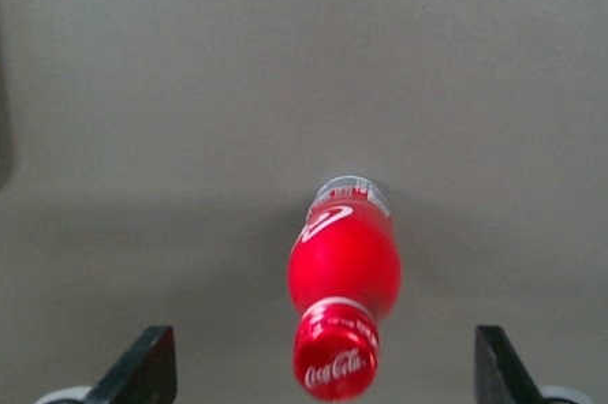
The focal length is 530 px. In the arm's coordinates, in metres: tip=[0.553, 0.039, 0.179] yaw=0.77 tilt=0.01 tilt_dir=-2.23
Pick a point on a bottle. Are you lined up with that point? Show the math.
Bottle: at (343, 265)
Going straight down, the gripper lands at: (320, 324)
Error right in the image ≈ 0.006 m
Error up in the image ≈ 0.006 m
Image right, in the arm's axes = (cos(yaw), sin(yaw)) = (cos(0.77), sin(0.77)) = (0.718, 0.696)
Image up, in the arm's axes = (-sin(yaw), cos(yaw)) = (-0.696, 0.718)
Move = error right * image right + error up * image up = 0.006 * (0.718, 0.696) + 0.006 * (-0.696, 0.718) = (0.000, 0.008) m
Goal = tip + move = (0.553, 0.039) + (0.000, 0.008) = (0.553, 0.047) m
Length of the move = sqrt(0.000^2 + 0.008^2) = 0.008 m
Lined up (within 0.02 m)? 0.008 < 0.02, so yes
